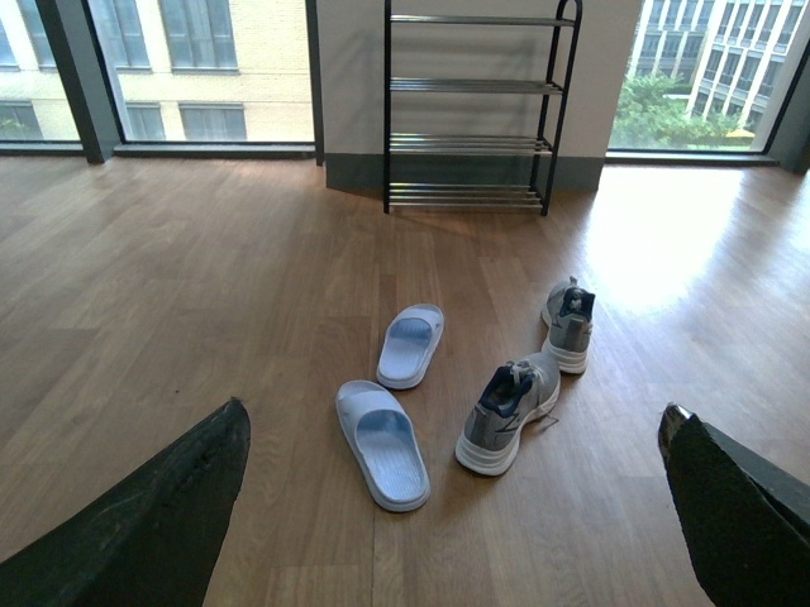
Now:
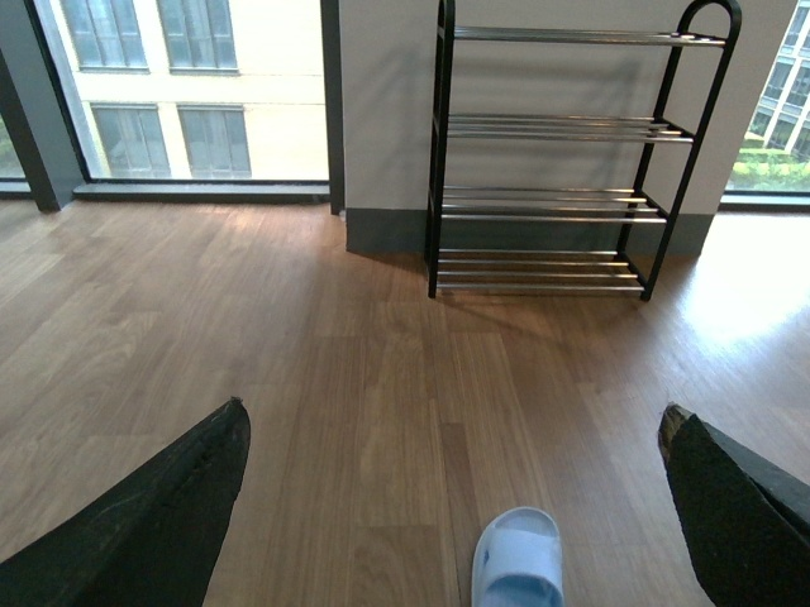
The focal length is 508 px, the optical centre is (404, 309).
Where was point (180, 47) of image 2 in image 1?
[181, 47]
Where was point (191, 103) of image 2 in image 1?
[193, 103]
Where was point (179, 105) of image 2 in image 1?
[180, 105]
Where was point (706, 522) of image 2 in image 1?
on the gripper
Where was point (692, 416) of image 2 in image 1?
on the gripper
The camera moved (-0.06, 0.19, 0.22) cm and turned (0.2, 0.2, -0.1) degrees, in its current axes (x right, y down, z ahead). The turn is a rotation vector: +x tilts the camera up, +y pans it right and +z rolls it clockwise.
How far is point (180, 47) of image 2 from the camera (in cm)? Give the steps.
In image 1: (181, 47)
Lens distortion: small
Corrected for the turn = (181, 47) rotated by (-0.2, -0.2, 0.1) degrees = (180, 48)
Disparity in y = 48 − 47 = 1 px, too small to triangulate
Depth by eye ≈ 147.7 cm
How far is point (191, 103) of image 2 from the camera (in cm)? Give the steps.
In image 1: (193, 103)
Lens distortion: small
Corrected for the turn = (193, 103) rotated by (-0.2, -0.2, 0.1) degrees = (192, 104)
Disparity in x = 192 − 191 = 1 px, too small to triangulate
Depth by eye ≈ 155.2 cm
